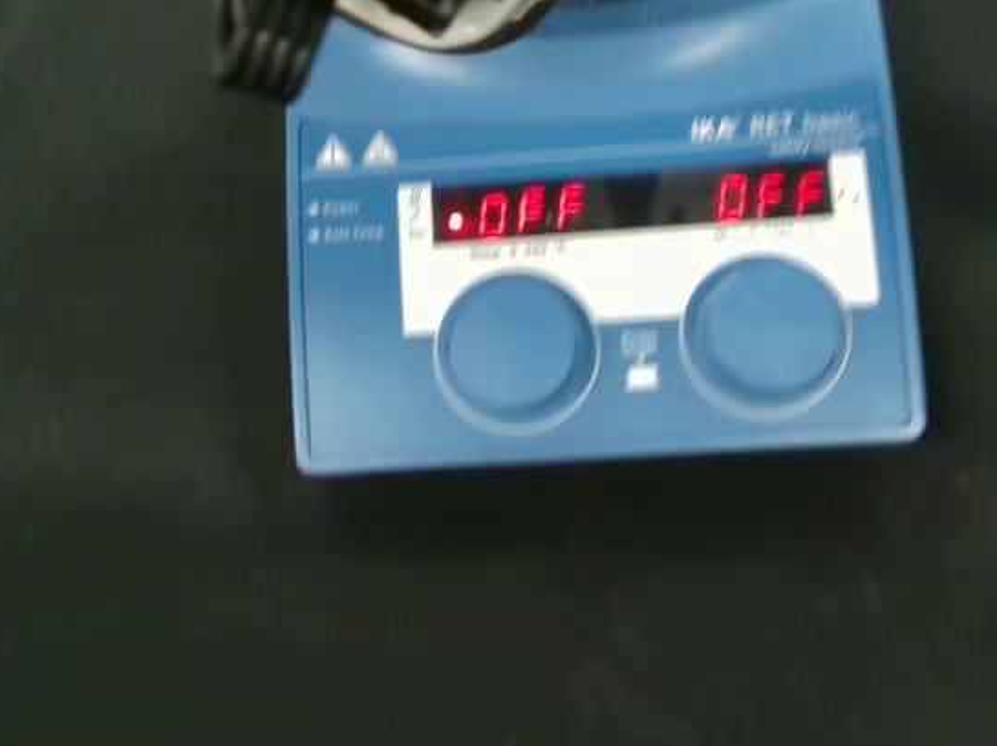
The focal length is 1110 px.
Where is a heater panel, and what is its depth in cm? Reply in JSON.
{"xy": [600, 403], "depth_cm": 27.9}
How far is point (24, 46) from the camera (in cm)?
37.4
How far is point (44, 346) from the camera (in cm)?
32.3
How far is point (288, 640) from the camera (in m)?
0.284
